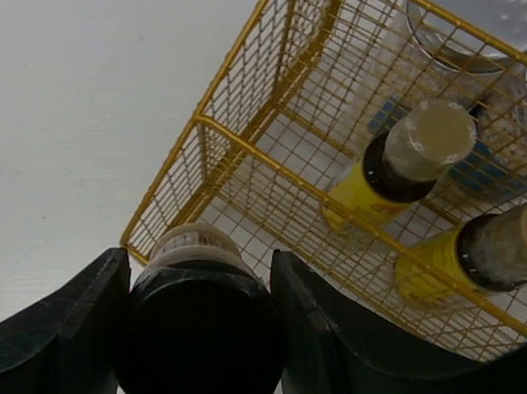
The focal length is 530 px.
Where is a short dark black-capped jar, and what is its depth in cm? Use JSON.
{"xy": [197, 349], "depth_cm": 11.6}
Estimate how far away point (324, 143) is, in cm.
39.9
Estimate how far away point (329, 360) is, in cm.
7.9
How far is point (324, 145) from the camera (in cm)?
39.9
